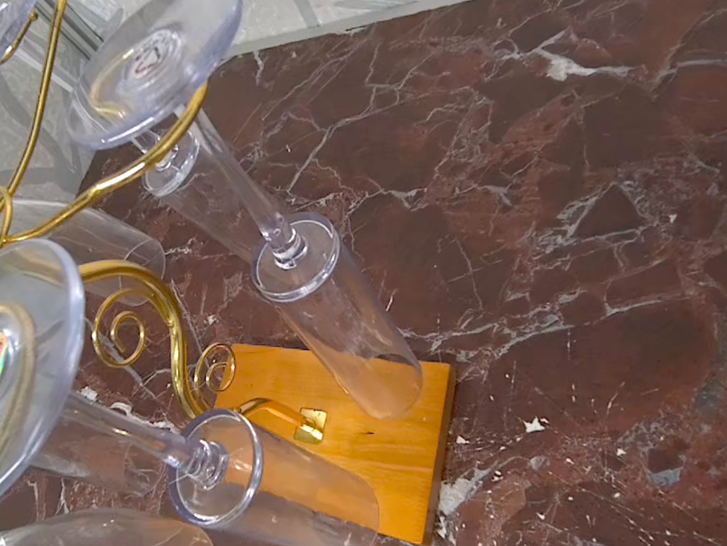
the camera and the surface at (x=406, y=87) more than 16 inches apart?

yes

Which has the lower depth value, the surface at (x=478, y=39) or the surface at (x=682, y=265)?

the surface at (x=682, y=265)

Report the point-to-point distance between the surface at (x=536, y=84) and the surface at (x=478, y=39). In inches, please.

3.5 inches

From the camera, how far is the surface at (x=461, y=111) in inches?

22.0 inches

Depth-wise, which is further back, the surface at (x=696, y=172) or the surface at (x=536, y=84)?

the surface at (x=536, y=84)

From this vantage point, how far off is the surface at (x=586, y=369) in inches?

16.3 inches

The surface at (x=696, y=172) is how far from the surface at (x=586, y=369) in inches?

6.0 inches

